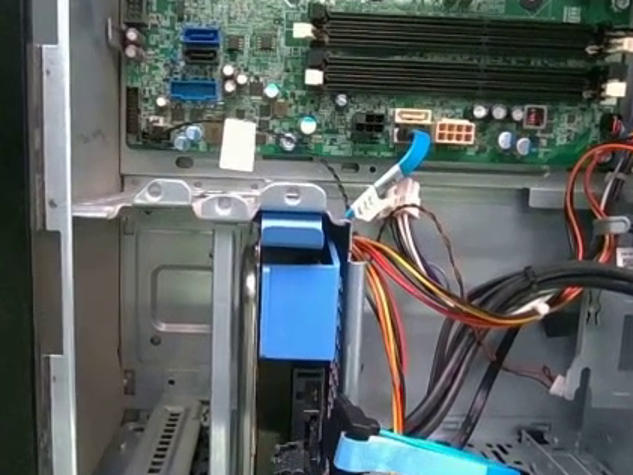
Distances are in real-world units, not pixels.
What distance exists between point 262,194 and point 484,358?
0.22m

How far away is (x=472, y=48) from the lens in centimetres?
30.1

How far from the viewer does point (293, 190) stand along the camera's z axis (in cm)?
16.3

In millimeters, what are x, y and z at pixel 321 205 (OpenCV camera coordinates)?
(1, -9, 162)

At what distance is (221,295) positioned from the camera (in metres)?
0.17

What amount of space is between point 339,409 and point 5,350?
0.09 metres

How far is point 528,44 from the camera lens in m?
0.30

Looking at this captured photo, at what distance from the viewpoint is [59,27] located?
0.465 feet

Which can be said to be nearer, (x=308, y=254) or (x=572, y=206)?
(x=308, y=254)

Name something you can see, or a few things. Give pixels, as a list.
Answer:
- flat blue data cable (424,462)

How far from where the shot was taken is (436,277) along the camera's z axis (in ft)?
0.97

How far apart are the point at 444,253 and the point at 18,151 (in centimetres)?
23.9

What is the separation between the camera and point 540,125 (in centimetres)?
30.6

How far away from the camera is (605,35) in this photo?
296 millimetres

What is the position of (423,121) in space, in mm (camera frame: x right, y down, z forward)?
(52, -58, 302)

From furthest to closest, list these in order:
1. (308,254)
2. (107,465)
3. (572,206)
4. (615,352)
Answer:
(572,206) > (615,352) > (107,465) > (308,254)

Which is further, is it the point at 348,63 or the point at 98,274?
the point at 348,63

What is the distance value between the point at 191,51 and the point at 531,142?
0.18 metres
